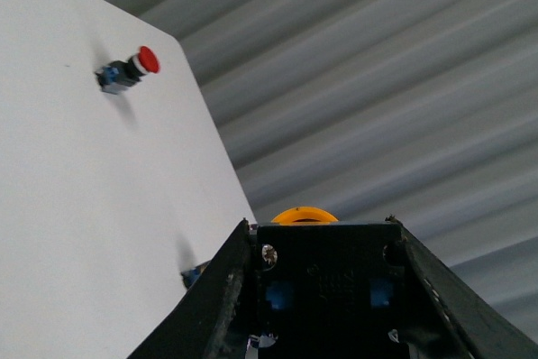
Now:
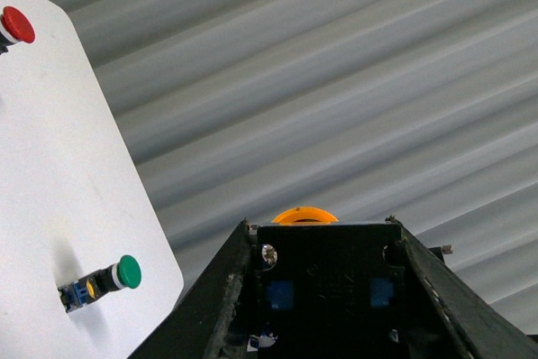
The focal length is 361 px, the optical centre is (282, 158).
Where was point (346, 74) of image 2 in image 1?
[438, 76]
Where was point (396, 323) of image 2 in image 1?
on the gripper
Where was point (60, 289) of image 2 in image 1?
[182, 274]
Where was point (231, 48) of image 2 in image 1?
[320, 59]
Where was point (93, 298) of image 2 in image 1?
hidden
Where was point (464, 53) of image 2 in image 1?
out of view
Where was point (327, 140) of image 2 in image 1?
[419, 144]
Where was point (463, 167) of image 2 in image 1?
out of view
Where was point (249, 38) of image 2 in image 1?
[337, 48]
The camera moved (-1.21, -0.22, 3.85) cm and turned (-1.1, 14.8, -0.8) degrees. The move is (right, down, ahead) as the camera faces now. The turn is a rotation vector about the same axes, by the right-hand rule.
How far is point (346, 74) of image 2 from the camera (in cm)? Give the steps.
In image 1: (438, 76)
Lens distortion: small
Corrected for the turn = (438, 76) rotated by (1.1, -14.8, 0.8) degrees = (338, 76)
Shift in x = 338 - 346 = -8 px, too small to triangulate
Depth by eye ≈ 93.4 cm
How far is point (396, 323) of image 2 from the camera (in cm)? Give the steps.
In image 1: it moves with the camera, so can't triangulate
Depth by eye ≈ 8.0 cm
